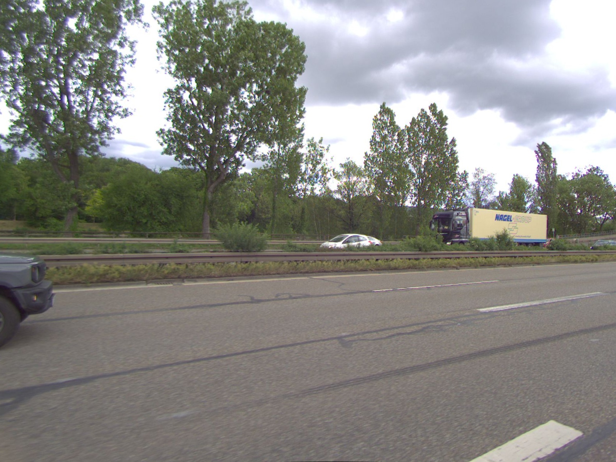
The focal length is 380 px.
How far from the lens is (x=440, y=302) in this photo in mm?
7974

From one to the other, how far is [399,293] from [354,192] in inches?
1555

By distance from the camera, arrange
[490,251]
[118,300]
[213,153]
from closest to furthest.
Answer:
[118,300]
[490,251]
[213,153]

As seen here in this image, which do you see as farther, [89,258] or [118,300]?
[89,258]

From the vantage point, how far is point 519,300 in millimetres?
8392

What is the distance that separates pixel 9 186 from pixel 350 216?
110ft

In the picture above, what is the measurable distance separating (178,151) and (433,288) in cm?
3498

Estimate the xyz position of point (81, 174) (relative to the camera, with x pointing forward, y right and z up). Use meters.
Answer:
(32.69, -18.66, 4.51)

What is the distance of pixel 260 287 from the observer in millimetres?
10088

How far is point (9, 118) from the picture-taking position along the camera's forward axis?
27.4 m

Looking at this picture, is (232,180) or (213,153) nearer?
(213,153)

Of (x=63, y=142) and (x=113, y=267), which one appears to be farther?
(x=63, y=142)

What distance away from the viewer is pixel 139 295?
8.50 metres

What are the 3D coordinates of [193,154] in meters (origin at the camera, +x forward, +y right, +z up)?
(38.44, -11.28, 7.28)

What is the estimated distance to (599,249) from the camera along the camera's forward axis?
27769 millimetres

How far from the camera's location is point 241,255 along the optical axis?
42.6 ft

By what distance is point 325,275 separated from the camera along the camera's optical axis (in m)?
13.1

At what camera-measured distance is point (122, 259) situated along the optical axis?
439 inches

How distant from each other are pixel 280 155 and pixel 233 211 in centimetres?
840

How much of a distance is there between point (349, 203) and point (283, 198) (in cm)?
1084

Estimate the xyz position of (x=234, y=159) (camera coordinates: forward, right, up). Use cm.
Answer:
(3573, -677, 640)

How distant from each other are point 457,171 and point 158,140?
50.0 meters

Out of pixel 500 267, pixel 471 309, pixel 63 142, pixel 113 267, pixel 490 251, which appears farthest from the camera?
pixel 63 142
